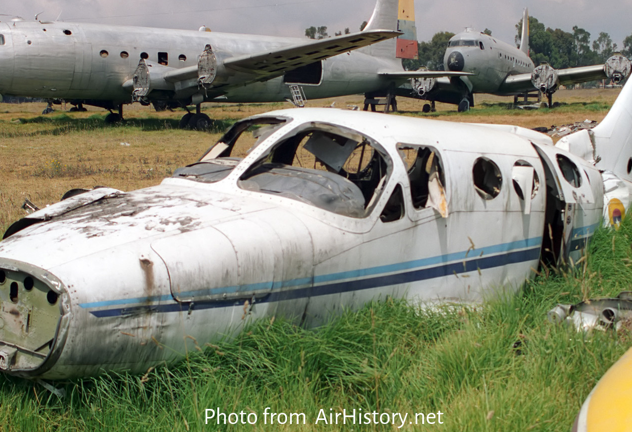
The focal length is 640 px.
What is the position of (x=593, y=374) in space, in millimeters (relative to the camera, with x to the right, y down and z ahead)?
(1786, 1016, 4139)

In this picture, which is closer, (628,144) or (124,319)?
(124,319)

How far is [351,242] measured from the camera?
4.58 m

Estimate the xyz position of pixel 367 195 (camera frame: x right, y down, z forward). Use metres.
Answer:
(0.54, -0.22, 6.71)

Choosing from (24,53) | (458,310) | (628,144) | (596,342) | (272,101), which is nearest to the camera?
(596,342)

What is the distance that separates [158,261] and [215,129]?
20.7m

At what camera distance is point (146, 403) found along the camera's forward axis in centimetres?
385

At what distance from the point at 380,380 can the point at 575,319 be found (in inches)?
72.1

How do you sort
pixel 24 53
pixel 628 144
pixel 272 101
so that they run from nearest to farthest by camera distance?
pixel 628 144, pixel 24 53, pixel 272 101

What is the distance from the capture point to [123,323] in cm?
356

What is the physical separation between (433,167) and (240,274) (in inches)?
86.4

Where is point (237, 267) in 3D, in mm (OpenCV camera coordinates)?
(-478, 312, 3943)

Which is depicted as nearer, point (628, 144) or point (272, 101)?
point (628, 144)

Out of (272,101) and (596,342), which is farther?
(272,101)

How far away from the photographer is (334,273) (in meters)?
4.49

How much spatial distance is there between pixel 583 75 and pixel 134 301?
3526 centimetres

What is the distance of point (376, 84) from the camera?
1215 inches

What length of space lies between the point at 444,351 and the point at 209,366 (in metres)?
1.61

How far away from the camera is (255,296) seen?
4.08 m

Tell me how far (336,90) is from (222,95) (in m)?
5.88

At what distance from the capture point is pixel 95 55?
22.6 m

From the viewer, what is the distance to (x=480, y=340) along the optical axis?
4561 mm

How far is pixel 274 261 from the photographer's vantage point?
412cm
